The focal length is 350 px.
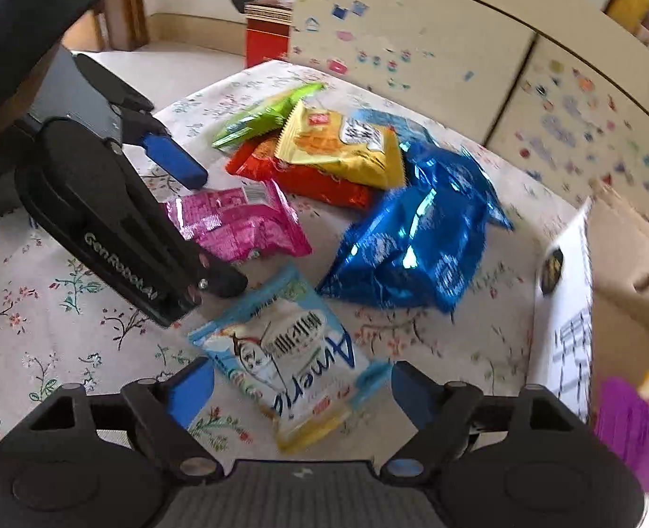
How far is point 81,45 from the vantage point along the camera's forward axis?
40.41 inches

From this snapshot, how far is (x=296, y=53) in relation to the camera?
0.386 meters

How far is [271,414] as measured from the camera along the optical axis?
0.152m

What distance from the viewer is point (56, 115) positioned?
8.9 cm

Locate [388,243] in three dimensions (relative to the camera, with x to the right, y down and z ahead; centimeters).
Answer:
(3.3, -1.1, 18.0)

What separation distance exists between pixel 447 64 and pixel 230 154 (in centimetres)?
23.7

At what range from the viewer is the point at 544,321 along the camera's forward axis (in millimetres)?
195

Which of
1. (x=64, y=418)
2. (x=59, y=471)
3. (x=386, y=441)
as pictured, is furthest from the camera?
(x=386, y=441)

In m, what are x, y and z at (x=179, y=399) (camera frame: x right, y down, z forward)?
(-0.042, 0.040, 0.091)

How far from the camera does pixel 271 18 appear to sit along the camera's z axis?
1.742 ft

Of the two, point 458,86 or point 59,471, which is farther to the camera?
point 458,86

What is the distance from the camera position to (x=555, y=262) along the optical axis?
21.0 centimetres

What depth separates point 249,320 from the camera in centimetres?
17.1

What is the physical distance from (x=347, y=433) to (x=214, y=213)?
13.9 centimetres

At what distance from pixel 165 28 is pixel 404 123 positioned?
4.134 feet

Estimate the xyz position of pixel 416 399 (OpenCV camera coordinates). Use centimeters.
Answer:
(3.0, 4.2, 10.3)

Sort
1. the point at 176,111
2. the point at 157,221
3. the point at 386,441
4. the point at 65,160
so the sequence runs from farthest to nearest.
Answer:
the point at 176,111 → the point at 386,441 → the point at 157,221 → the point at 65,160

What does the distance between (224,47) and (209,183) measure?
1036 mm

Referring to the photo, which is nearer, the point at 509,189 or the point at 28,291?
the point at 28,291

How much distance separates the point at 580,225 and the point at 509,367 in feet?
0.348

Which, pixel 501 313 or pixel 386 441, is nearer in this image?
pixel 386 441

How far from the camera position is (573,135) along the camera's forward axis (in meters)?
0.269

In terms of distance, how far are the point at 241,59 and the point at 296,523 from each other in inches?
46.62
